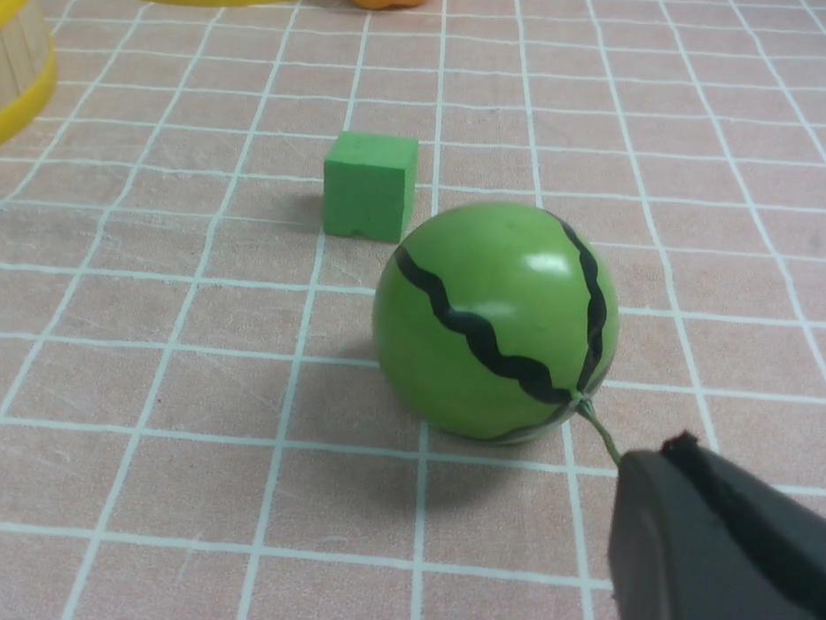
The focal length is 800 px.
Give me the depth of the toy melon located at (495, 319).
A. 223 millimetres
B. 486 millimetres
A

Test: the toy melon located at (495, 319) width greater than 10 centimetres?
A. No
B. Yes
A

